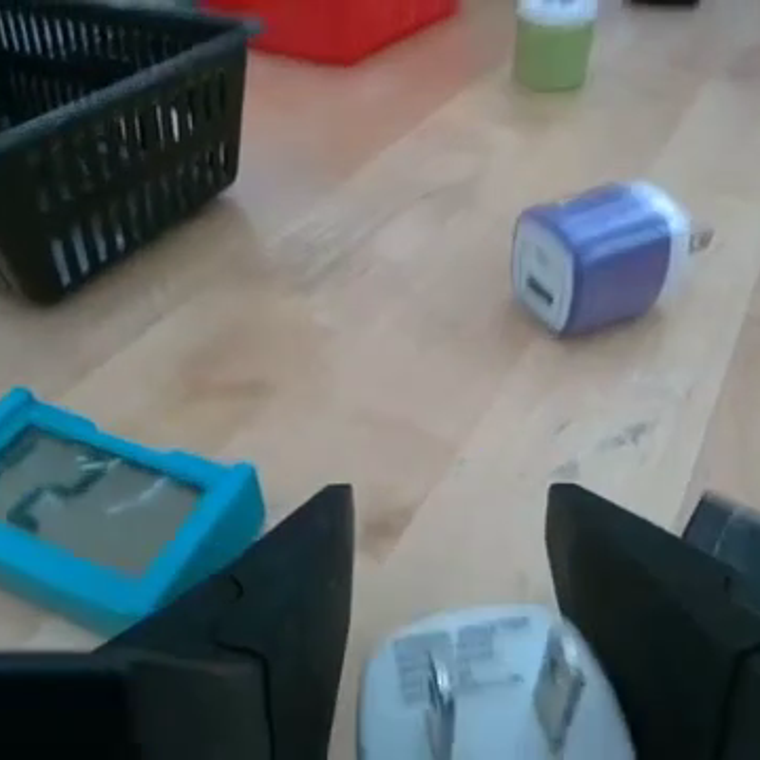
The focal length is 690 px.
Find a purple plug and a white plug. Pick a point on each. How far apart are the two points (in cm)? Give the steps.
Purple plug: pixel (600, 258), depth ≈ 16.3 cm
White plug: pixel (488, 687), depth ≈ 7.6 cm
Difference across the image ≈ 7.6 cm
Depth difference = 16.3 - 7.6 = 8.7 cm
Straight-line distance = √(difference across the image² + depth difference²) = √(7.6² + 8.7²) = 11.6 cm
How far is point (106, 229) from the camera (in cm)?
19.4
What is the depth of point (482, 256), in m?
0.21
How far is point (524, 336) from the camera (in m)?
0.18
